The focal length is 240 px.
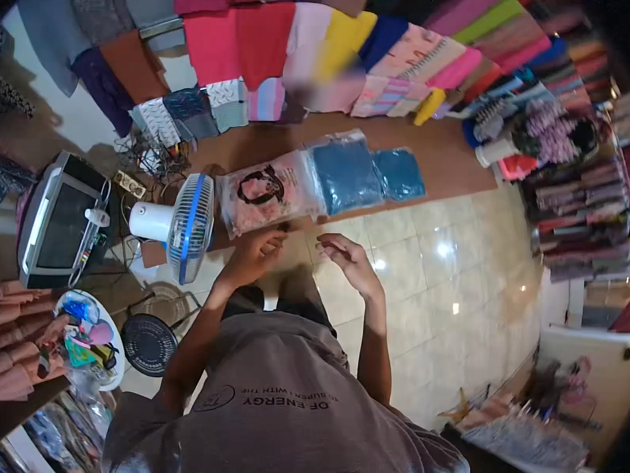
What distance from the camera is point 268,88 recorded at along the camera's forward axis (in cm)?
75.9

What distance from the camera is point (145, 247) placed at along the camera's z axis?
0.87 m

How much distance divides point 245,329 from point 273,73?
76.9 centimetres

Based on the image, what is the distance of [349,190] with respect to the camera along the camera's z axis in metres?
1.03

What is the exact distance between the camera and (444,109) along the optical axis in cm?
112.4

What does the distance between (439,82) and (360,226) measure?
981 millimetres

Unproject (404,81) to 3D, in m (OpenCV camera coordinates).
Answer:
(0.421, -0.707, 0.890)

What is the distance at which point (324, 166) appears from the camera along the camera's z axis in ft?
3.36

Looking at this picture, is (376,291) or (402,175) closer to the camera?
(376,291)

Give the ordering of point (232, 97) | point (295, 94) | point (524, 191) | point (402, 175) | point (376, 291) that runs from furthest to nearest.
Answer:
point (524, 191)
point (402, 175)
point (295, 94)
point (232, 97)
point (376, 291)

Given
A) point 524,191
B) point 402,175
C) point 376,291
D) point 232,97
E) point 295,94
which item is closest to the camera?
point 376,291

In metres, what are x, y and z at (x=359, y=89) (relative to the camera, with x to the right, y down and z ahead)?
(0.198, -0.629, 0.890)

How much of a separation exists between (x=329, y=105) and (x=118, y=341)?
135.6 centimetres

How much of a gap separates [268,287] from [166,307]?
0.78 m

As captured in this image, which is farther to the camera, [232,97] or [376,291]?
[232,97]

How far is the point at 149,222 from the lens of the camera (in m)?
0.55

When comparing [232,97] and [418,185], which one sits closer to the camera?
[232,97]

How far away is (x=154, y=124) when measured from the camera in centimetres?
68.6

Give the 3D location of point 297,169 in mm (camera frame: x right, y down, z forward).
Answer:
(-72, -282, 997)

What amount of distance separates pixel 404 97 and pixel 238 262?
111.9cm

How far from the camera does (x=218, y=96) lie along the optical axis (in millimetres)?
704

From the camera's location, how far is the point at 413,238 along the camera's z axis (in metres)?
1.61

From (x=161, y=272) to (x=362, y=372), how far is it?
119.7 cm
